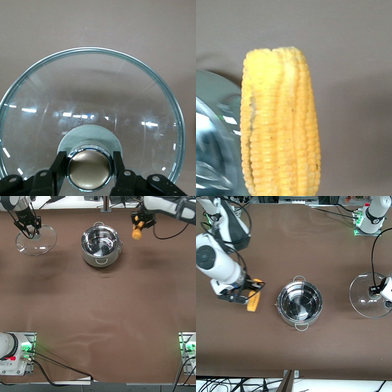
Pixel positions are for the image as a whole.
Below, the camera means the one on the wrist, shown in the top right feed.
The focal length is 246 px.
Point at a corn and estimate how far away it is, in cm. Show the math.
Location: (280, 143)
Endpoints: (241, 164), (320, 160)
Apparent size = sqrt((320 - 241)^2 + (164 - 160)^2) = 79 px
Actual size: about 4.7 cm
Distance from the camera = focal length * actual size / apparent size = 246 * 4.7 / 79 = 14.6 cm
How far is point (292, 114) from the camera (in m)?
0.138
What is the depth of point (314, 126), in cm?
14.8
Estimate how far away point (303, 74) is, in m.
0.140
